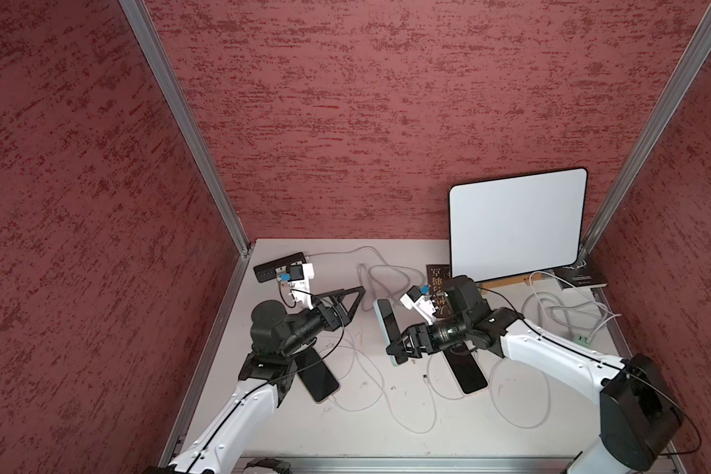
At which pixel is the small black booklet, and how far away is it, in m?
(585, 274), 1.151 m
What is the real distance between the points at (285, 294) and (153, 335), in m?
0.38
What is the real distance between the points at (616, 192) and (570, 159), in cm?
19.1
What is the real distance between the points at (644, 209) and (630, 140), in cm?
19.3
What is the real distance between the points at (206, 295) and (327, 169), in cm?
50.9
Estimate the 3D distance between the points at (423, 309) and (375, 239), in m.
0.55
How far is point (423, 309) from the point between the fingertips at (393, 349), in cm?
11.3
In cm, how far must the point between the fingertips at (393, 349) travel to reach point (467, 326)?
18.8
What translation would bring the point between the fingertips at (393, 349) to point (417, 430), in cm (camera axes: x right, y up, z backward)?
5.6, -20.3, -6.5
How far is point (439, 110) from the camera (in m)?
0.90
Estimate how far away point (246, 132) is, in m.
0.96
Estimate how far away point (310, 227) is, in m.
1.22
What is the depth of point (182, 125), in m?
0.92
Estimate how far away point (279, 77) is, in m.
0.85
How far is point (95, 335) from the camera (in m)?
0.66
